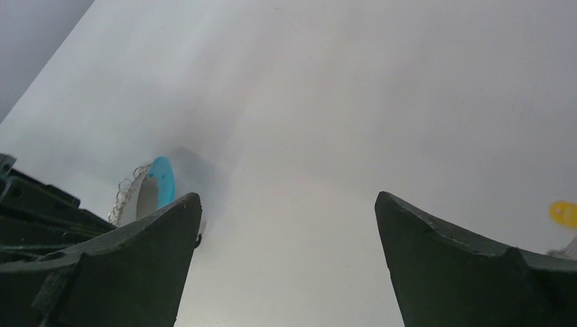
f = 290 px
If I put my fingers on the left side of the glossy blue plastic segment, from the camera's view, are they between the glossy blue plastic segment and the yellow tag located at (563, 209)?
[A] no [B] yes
A

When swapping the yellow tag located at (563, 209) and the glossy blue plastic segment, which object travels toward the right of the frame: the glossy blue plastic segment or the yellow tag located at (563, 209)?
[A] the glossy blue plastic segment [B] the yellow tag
A

